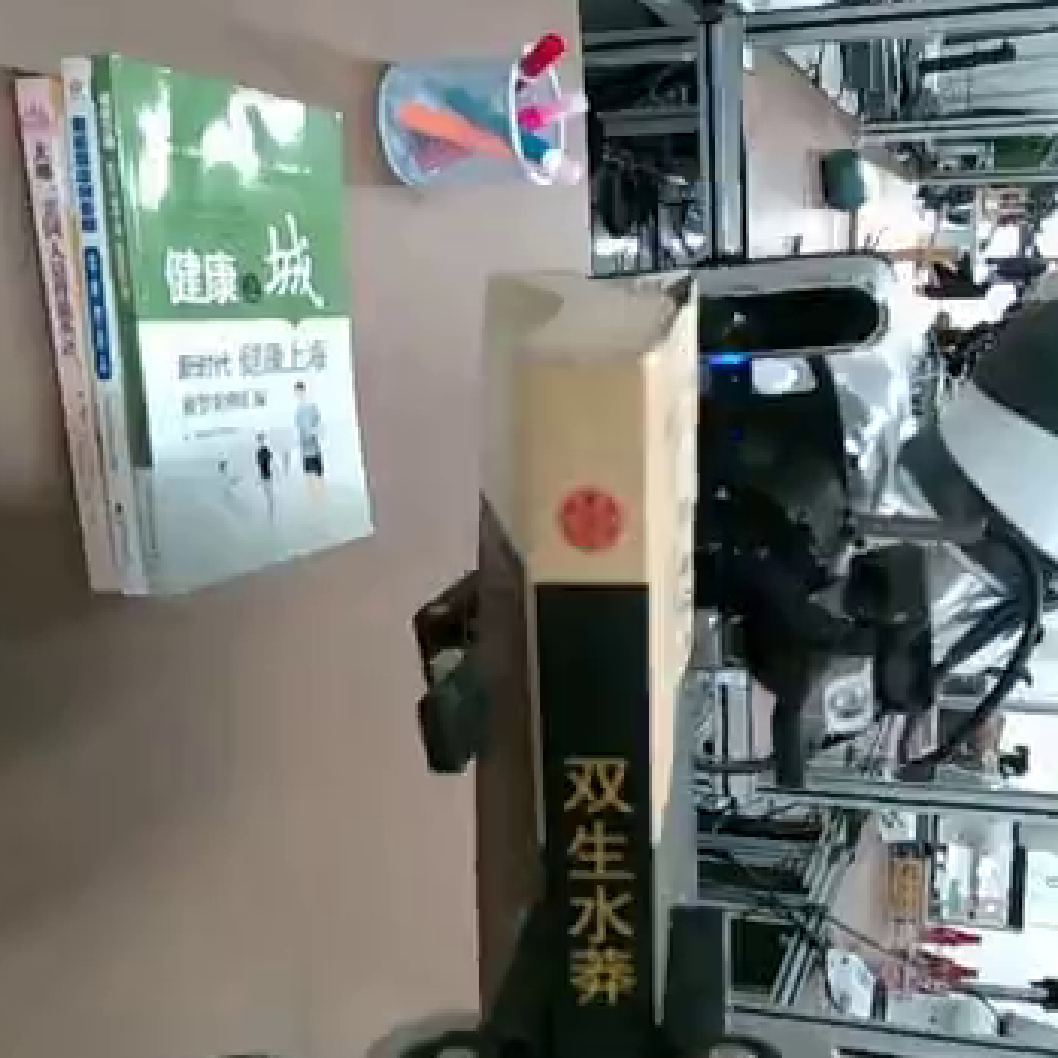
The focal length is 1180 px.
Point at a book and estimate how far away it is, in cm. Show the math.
Location: (40, 98)
Edges: (37, 78), (97, 590)
Span in the image = √((97 − 37)² + (590 − 78)²) = 516 px
Physical span ≈ 22.7 cm
Depth = focal length × physical span / span in the image = 1180 × 22.7 / 516 = 51.9 cm
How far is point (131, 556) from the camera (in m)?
0.546
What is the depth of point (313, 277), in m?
0.642
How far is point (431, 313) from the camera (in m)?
0.860
